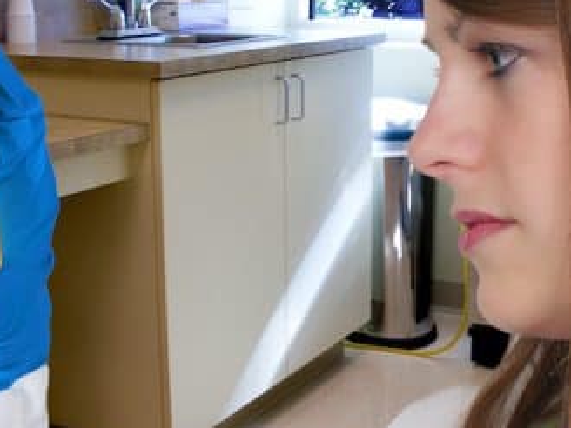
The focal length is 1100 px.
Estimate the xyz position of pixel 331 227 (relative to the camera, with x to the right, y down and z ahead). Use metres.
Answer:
(0.13, 0.04, 3.15)

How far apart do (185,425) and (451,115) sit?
1.94 metres

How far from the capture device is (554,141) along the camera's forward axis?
0.68m

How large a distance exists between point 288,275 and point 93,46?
0.79 metres

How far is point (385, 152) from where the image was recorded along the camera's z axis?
344 cm

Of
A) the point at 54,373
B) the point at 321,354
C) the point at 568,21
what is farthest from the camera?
the point at 321,354

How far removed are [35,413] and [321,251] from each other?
2.29 metres

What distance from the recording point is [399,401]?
121 inches

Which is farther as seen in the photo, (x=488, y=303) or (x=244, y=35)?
(x=244, y=35)

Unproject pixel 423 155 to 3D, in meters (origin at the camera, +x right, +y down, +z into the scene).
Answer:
(0.09, -0.04, 0.73)

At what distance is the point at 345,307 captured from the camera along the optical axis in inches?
128

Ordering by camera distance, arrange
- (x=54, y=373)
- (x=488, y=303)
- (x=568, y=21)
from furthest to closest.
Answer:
(x=54, y=373), (x=488, y=303), (x=568, y=21)

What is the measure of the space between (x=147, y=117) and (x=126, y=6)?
2.82 ft

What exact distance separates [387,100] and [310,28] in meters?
0.52

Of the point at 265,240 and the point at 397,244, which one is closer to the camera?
the point at 265,240

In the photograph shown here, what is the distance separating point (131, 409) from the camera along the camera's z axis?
2532mm

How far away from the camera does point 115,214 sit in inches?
96.7

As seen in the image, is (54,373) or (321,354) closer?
(54,373)

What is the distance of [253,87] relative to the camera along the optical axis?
2.69 m

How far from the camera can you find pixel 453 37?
729mm

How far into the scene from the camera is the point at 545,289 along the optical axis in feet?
2.32

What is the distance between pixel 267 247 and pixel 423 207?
91 cm

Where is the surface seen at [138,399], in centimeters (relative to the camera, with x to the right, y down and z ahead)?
(-33, 41, 252)
